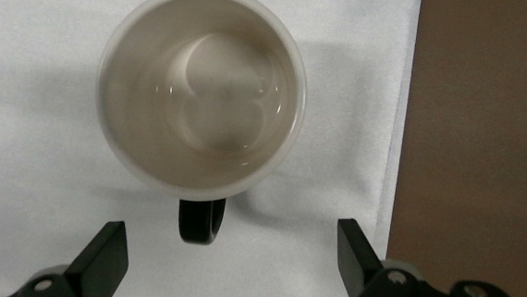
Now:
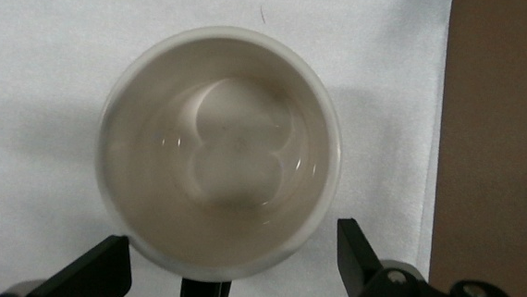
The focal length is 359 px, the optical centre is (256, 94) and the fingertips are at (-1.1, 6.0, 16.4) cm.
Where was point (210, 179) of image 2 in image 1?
[200, 124]
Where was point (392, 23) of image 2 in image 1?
out of view
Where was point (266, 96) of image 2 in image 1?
[250, 50]
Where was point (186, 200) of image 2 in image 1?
[179, 142]
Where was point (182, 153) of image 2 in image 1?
[174, 101]
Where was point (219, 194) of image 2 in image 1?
[208, 138]
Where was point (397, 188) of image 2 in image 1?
[368, 122]
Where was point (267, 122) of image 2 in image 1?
[250, 74]
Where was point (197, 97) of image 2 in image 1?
[186, 50]
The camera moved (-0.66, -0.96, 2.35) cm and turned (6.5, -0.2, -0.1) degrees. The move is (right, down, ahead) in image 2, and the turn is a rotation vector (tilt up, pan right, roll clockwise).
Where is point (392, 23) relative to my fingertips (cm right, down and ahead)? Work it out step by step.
Same point in image 1: out of view, so can't triangulate
Depth ≈ 21.9 cm
Right of the camera = (x - centre x) · depth / focal length = (392 - 256) · 21.9 / 359 = 8.3 cm
Down from the camera = (y - centre y) · depth / focal length = (23 - 94) · 21.9 / 359 = -4.3 cm
From the fingertips = (right, down, depth) - fingertips = (8.3, -4.3, 21.9) - (-1.1, 6.0, 16.4) = (9.4, -10.3, 5.5) cm
Between the fingers? no
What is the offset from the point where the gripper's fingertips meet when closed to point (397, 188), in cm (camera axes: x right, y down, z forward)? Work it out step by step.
Same point in image 1: (368, 122)
Lens distortion: small
Corrected for the turn = (368, 122) rotated by (-6.5, 0.2, 0.1) degrees = (371, 164)
Shift in x = 371 - 397 = -26 px
Pixels from centre = 371 - 256 = 115 px
Depth = (focal length · move right - pixels from centre · move ahead) / shift = (359 · (-0.66) - 115 · 2.35) / (-26) = (-236.94 - 270.25) / (-26) = -507.19 / (-26) = 19.5 cm
Right of the camera = (x - centre x) · depth / focal length = (397 - 256) · 19.5 / 359 = 7.7 cm
Down from the camera = (y - centre y) · depth / focal length = (188 - 94) · 19.5 / 359 = 5.1 cm
From the fingertips = (right, down, depth) - fingertips = (7.7, 5.1, 19.5) - (-1.1, 6.0, 16.4) = (8.8, -0.9, 3.1) cm
Between the fingers? no
